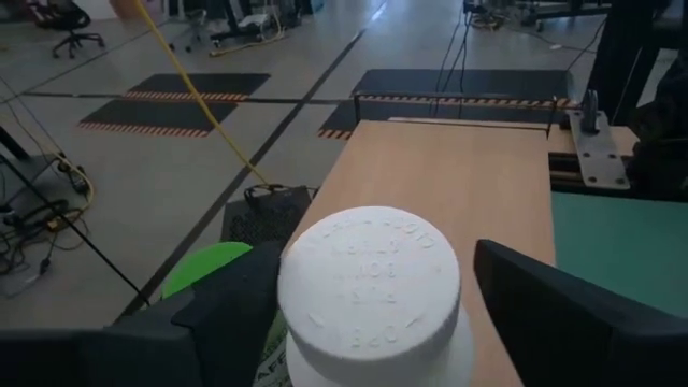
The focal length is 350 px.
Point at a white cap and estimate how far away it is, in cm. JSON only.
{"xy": [371, 275], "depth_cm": 8.8}
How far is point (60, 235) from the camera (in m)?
2.204
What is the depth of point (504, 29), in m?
3.232
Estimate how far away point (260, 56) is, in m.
3.754
